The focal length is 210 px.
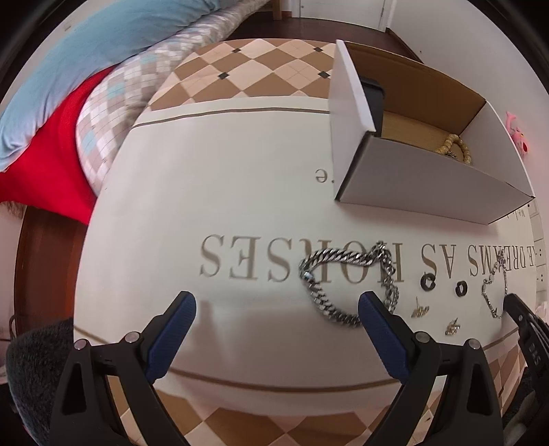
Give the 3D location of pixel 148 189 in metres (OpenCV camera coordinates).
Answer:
(-0.112, -0.039, 0.158)

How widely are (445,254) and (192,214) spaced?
0.206 metres

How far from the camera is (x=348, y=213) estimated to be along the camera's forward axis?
0.145 meters

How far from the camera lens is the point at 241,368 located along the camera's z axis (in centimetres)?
11.7

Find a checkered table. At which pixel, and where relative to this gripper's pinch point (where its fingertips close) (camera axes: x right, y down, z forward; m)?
(257,65), offset (-0.023, -0.250, 0.076)

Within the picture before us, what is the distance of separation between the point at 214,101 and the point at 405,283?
0.246 meters

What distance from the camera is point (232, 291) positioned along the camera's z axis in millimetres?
132

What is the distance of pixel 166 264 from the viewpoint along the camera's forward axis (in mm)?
139

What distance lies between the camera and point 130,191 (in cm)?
15.9

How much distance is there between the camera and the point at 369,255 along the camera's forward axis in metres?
0.134

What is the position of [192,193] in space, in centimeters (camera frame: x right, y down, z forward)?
(-6.6, -3.1, 15.4)

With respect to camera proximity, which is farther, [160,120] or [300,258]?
[160,120]

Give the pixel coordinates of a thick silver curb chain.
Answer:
(347, 278)

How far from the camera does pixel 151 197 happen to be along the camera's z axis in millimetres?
156

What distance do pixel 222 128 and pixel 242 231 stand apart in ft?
0.336

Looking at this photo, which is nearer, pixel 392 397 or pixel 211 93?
pixel 392 397

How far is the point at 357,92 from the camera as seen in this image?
0.285 feet

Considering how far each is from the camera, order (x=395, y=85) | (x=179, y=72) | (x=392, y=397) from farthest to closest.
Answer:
1. (x=179, y=72)
2. (x=395, y=85)
3. (x=392, y=397)

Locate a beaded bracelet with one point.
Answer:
[454, 149]

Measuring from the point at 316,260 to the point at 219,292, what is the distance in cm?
6.7

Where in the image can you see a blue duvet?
(85,51)
